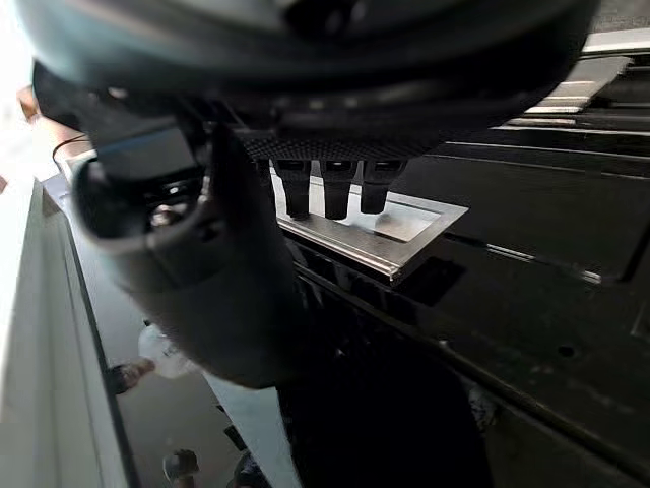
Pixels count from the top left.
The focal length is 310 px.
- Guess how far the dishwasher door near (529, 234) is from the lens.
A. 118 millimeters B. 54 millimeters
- A
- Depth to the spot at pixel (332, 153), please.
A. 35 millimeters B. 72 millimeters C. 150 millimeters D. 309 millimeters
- B
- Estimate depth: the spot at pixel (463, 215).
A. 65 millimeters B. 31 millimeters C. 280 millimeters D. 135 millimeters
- D
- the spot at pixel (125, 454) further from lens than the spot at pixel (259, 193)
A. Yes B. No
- A
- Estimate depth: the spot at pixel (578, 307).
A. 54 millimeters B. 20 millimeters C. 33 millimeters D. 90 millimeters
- D
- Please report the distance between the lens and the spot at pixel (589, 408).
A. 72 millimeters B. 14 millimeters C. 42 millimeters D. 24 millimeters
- A
